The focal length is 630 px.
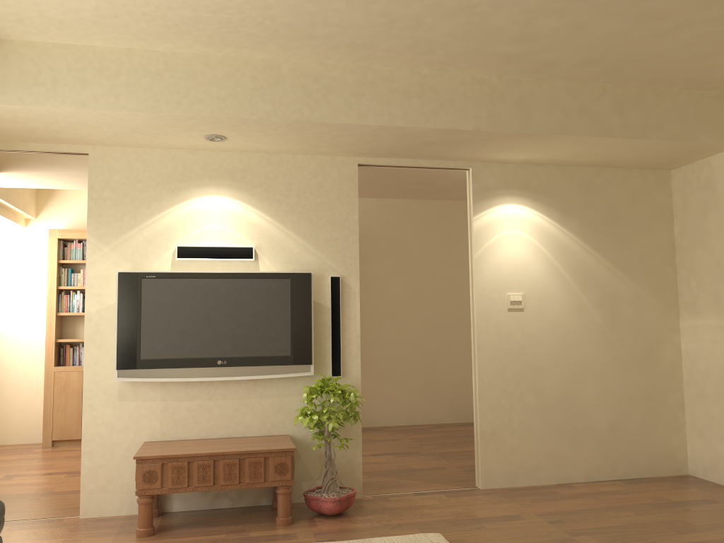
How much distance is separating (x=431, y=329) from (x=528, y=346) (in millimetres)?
3262

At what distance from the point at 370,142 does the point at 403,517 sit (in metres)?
2.61

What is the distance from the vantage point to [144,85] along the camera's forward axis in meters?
3.85

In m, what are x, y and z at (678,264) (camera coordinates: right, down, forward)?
(2.72, -0.06, 5.40)

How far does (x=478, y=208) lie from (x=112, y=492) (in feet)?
11.3

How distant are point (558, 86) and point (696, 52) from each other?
86 cm

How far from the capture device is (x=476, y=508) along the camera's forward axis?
439 cm

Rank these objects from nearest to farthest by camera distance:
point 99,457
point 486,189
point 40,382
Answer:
point 99,457 → point 486,189 → point 40,382

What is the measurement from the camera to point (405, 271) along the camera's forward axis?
8292 mm

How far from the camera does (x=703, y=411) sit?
5.10 m

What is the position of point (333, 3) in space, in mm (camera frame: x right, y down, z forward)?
(-153, -1435, 3353)

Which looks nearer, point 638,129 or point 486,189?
point 638,129

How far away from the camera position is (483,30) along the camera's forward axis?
3693mm

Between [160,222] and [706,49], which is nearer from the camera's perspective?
[706,49]

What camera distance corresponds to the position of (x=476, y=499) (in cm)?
460

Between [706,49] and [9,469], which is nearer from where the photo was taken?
[706,49]

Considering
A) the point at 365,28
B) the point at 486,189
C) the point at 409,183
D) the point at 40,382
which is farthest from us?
the point at 40,382

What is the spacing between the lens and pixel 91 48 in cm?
380

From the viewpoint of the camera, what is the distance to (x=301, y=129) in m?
4.20

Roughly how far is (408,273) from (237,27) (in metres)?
5.07

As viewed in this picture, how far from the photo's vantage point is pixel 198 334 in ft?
14.5

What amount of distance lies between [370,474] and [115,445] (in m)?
2.17

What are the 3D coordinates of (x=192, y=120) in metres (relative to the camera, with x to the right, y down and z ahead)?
(-1.08, -0.96, 4.00)
